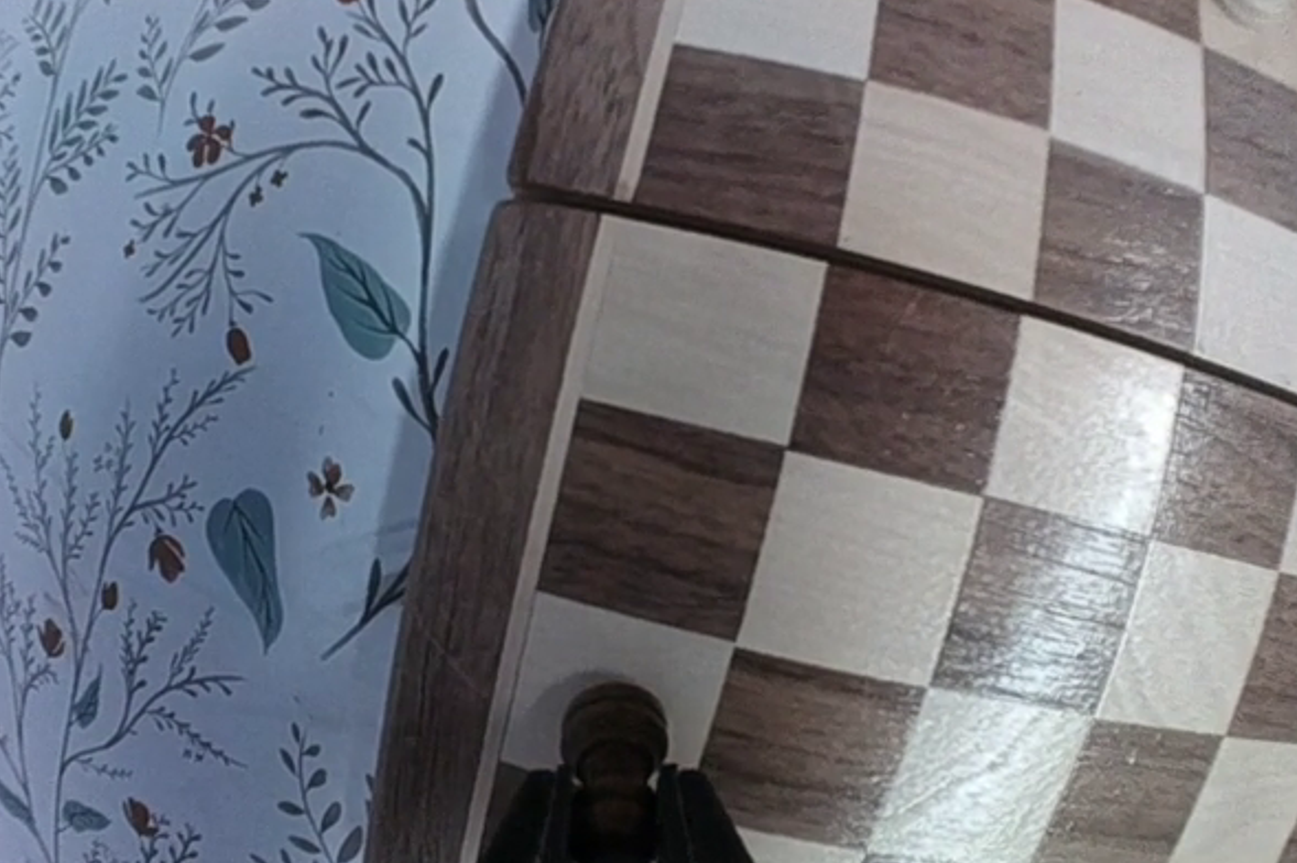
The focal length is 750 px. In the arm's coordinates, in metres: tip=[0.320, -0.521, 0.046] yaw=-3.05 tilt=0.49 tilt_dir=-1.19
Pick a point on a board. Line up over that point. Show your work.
Board: at (912, 368)
Going straight down, the gripper lands at: (631, 757)
Error right in the picture ≈ 0.041 m
Error up in the picture ≈ 0.059 m
Picture right, in the arm's axes = (cos(yaw), sin(yaw)) = (cos(-3.05), sin(-3.05)) = (-0.996, -0.091)
Picture up, in the arm's axes = (-sin(yaw), cos(yaw)) = (0.091, -0.996)
Move = error right * picture right + error up * picture up = 0.041 * (-0.996, -0.091) + 0.059 * (0.091, -0.996) = (-0.035, -0.062) m
Goal = tip + move = (0.320, -0.521) + (-0.035, -0.062) = (0.285, -0.583) m
Length of the move = sqrt((-0.035)^2 + (-0.062)^2) = 0.071 m
Lined up before moving (within 0.02 m)? 0.071 >= 0.02, so no
